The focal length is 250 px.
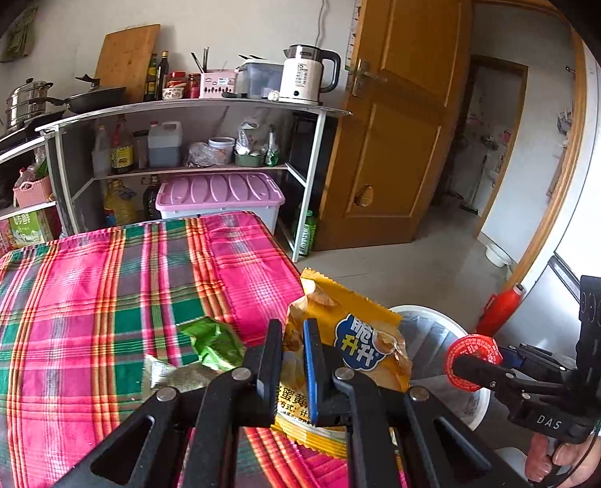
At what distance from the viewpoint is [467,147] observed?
242.0 centimetres

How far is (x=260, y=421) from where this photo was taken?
6.1 cm

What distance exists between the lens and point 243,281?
303mm

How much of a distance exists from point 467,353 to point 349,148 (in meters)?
1.015

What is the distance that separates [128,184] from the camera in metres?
0.970

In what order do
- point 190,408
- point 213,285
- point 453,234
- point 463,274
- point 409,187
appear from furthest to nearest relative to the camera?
point 453,234
point 463,274
point 409,187
point 213,285
point 190,408

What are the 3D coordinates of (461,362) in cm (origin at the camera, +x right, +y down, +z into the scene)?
(11.9, 8.3, 13.3)

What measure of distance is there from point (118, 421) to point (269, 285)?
23.7cm

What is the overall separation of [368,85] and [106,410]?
119.3 centimetres

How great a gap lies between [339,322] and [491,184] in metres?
3.758

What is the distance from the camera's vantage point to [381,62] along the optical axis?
0.800 m

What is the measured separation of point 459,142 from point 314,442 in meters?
3.230

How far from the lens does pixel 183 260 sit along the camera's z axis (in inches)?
12.28

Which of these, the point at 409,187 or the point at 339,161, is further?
the point at 409,187

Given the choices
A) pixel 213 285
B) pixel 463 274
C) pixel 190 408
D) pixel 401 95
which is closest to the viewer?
pixel 190 408

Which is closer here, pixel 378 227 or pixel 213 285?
pixel 213 285

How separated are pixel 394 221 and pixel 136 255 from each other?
1361mm

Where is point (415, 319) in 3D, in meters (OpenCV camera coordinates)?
(0.202, 0.128, 0.379)

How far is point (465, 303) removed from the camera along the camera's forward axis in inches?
45.34

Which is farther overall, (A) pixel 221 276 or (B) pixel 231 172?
(B) pixel 231 172

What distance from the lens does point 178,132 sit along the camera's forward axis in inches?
35.33

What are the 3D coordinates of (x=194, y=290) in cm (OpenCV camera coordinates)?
(-12.8, 5.5, 27.3)

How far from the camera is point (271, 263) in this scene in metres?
0.343
